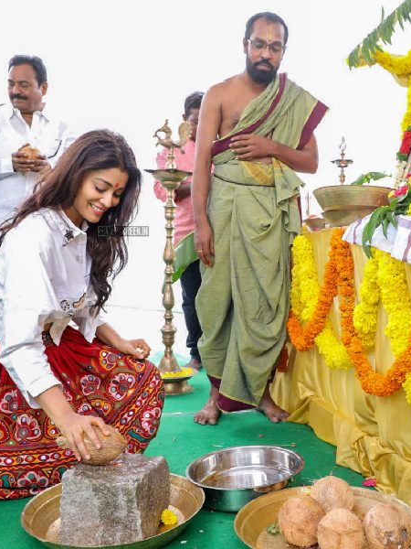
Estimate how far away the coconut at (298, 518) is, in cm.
175.1
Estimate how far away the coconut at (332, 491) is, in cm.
185.1
